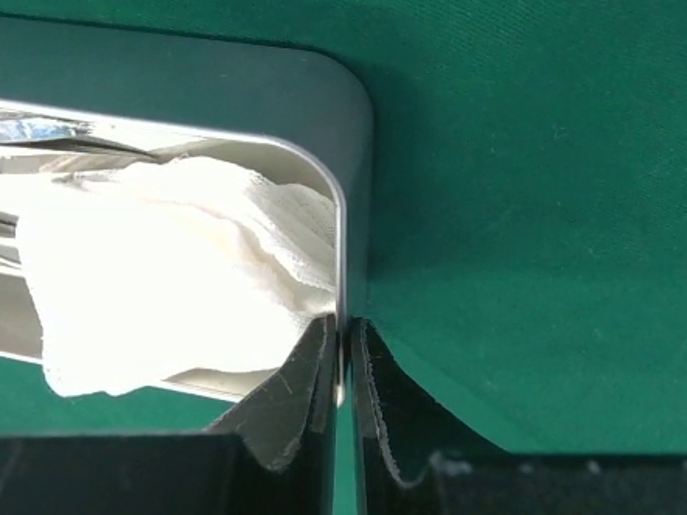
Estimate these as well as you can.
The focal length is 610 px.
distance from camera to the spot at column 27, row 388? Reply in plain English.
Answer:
In camera coordinates, the spot at column 27, row 388 has a depth of 10.3 inches.
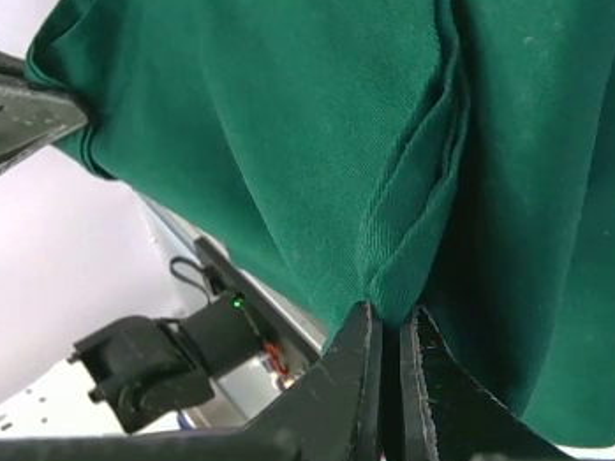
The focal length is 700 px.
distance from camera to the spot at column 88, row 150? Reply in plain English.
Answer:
In camera coordinates, the spot at column 88, row 150 has a depth of 12.3 inches.
